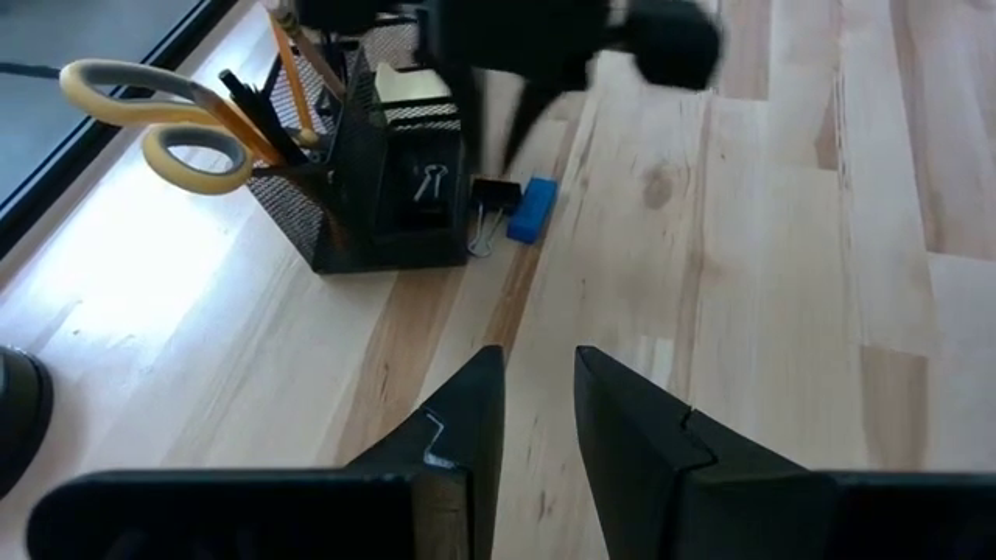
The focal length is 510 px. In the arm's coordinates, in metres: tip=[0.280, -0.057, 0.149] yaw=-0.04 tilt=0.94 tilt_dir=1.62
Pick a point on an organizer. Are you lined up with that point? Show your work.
Organizer: at (385, 232)
Where the gripper would land, going straight down: (566, 507)
Error right in the image: about -0.101 m
Error up in the image: about 0.158 m
Image right, in the arm's axes = (cos(yaw), sin(yaw)) = (cos(-0.04), sin(-0.04)) = (0.999, -0.040)
Image up, in the arm's axes = (-sin(yaw), cos(yaw)) = (0.040, 0.999)
Move = error right * image right + error up * image up = -0.101 * (0.999, -0.040) + 0.158 * (0.040, 0.999) = (-0.095, 0.162) m
Goal = tip + move = (0.280, -0.057) + (-0.095, 0.162) = (0.185, 0.105) m
Length of the move = sqrt((-0.095)^2 + 0.162^2) = 0.188 m
Lined up (within 0.02 m)? 0.188 >= 0.02, so no
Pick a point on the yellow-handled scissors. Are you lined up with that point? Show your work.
Yellow-handled scissors: at (203, 123)
Where the gripper would land, going straight down: (566, 507)
Error right in the image: about -0.148 m
Error up in the image: about 0.138 m
Image right, in the arm's axes = (cos(yaw), sin(yaw)) = (cos(-0.04), sin(-0.04)) = (0.999, -0.040)
Image up, in the arm's axes = (-sin(yaw), cos(yaw)) = (0.040, 0.999)
Move = error right * image right + error up * image up = -0.148 * (0.999, -0.040) + 0.138 * (0.040, 0.999) = (-0.142, 0.144) m
Goal = tip + move = (0.280, -0.057) + (-0.142, 0.144) = (0.138, 0.087) m
Length of the move = sqrt((-0.142)^2 + 0.144^2) = 0.202 m
Lined up (within 0.02 m)? 0.202 >= 0.02, so no
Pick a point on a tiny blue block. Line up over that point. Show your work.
Tiny blue block: at (531, 217)
Where the gripper would land, going straight down: (566, 507)
Error right in the image: about -0.010 m
Error up in the image: about 0.177 m
Image right, in the arm's axes = (cos(yaw), sin(yaw)) = (cos(-0.04), sin(-0.04)) = (0.999, -0.040)
Image up, in the arm's axes = (-sin(yaw), cos(yaw)) = (0.040, 0.999)
Move = error right * image right + error up * image up = -0.010 * (0.999, -0.040) + 0.177 * (0.040, 0.999) = (-0.003, 0.177) m
Goal = tip + move = (0.280, -0.057) + (-0.003, 0.177) = (0.277, 0.120) m
Length of the move = sqrt((-0.003)^2 + 0.177^2) = 0.177 m
Lined up already (within 0.02 m)? 0.177 >= 0.02, so no
